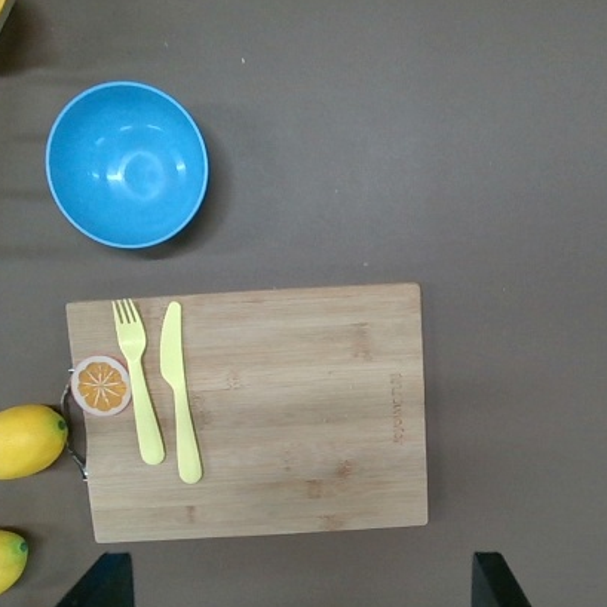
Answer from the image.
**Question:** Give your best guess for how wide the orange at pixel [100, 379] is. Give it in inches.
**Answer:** 2.2 in.

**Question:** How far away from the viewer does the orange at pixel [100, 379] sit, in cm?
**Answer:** 53.9 cm.

